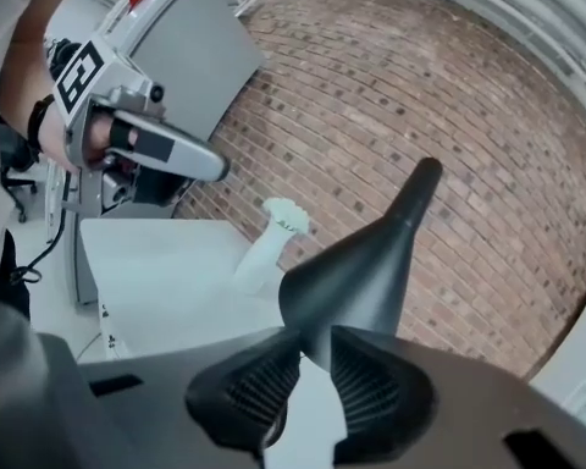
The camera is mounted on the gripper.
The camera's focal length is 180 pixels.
Check whether the distance from the camera to the spot at column 327, row 398 is below 80 cm. Return a boolean. true
In terms of depth, which comes first from the camera: the spot at column 154, row 249 or the spot at column 242, row 357? Tell me briefly. The spot at column 242, row 357, it seems.
How far does the spot at column 178, row 323 lie from the point of view of this shot? Tell me briefly. 35.4 cm.
Please determine whether the spot at column 300, row 402 is closer to the camera than the spot at column 383, row 357. Return a boolean. false
